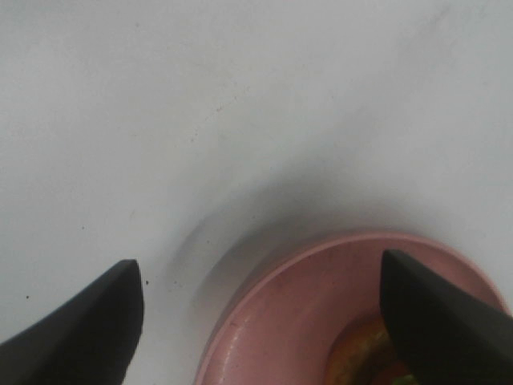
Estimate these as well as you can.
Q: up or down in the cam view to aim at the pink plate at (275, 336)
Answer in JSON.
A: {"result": "down"}
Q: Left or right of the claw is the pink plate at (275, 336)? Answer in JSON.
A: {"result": "right"}
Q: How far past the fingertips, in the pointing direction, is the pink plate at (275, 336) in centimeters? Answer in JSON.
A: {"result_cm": 8.9}
